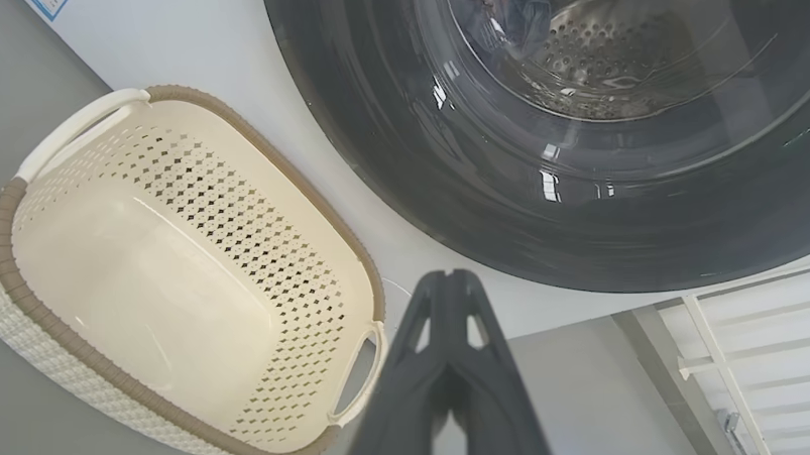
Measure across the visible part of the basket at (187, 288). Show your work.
True size ≈ 28.7 cm
Opposite edges: (35, 150), (339, 426)
Size in the image = √((339 − 35)² + (426 − 150)²) = 411 px
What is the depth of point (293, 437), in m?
0.397
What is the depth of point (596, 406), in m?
1.136
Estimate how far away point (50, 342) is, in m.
0.281
